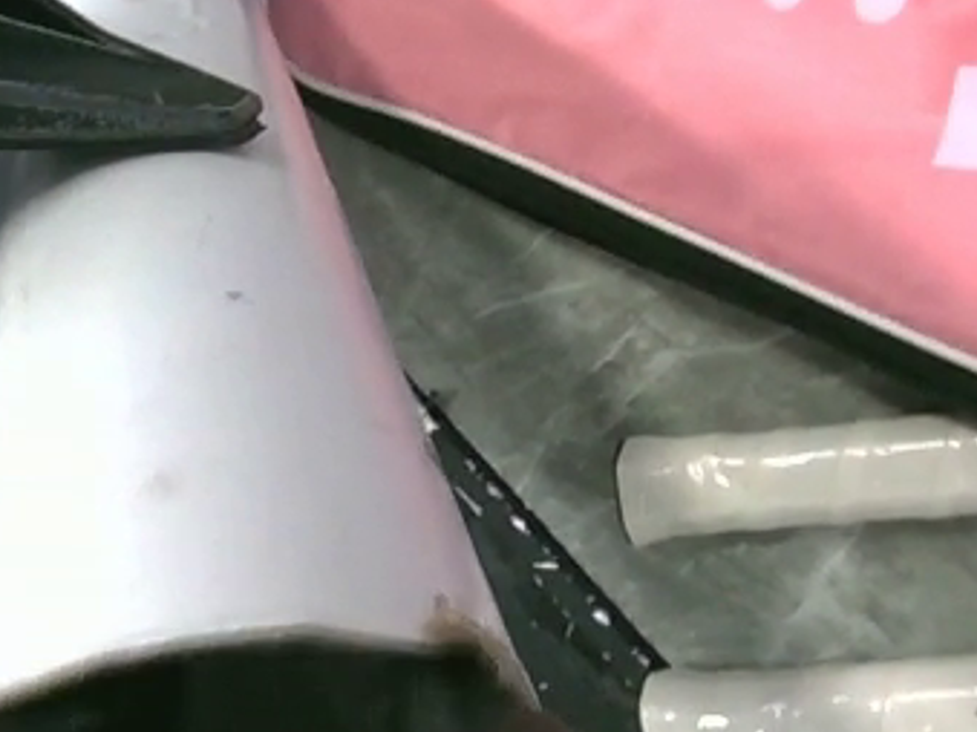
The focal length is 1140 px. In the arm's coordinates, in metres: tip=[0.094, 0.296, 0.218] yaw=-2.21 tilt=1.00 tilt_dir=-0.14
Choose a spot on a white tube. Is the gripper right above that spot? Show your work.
White tube: pixel (900, 468)
Going straight down, the gripper lands at: (283, 610)
Offset right in the image ≈ 0.039 m
Offset up in the image ≈ 0.014 m
Image right, in the arm's axes = (cos(yaw), sin(yaw)) = (cos(-2.21), sin(-2.21)) = (-0.597, -0.803)
Image up, in the arm's axes = (-sin(yaw), cos(yaw)) = (0.803, -0.597)
Move = offset right × image right + offset up × image up = 0.039 × (-0.597, -0.803) + 0.014 × (0.803, -0.597) = (-0.012, -0.040) m
New position = tip + move = (0.094, 0.296) + (-0.012, -0.040) = (0.082, 0.256) m
Distance to move = √((-0.012)² + (-0.040)²) = 0.042 m
Lined up (within 0.02 m)? 0.042 ≥ 0.02, so no
